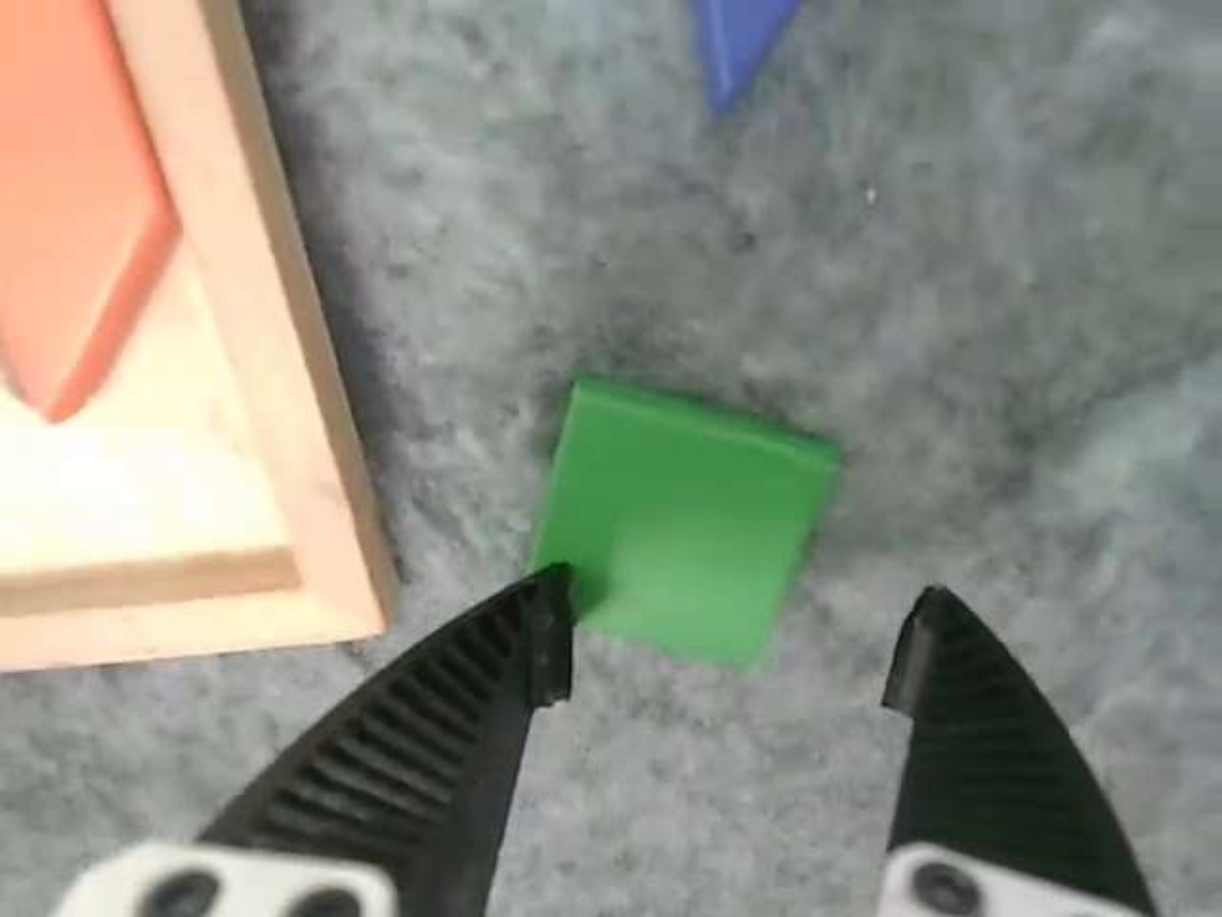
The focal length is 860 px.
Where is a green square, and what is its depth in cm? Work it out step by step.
Location: (680, 511)
Edges: (548, 491), (800, 561)
Apparent size = √((800 − 548)² + (561 − 491)²) = 262 px
True size ≈ 3.6 cm
Distance = focal length × true size / apparent size = 860 × 3.6 / 262 = 11.8 cm
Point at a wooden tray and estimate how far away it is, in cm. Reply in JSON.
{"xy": [188, 516], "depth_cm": 12.3}
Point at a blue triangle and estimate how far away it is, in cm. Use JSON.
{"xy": [739, 29], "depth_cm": 9.0}
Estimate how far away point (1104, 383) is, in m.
0.113
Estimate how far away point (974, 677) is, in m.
0.100
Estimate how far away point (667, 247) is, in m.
0.106
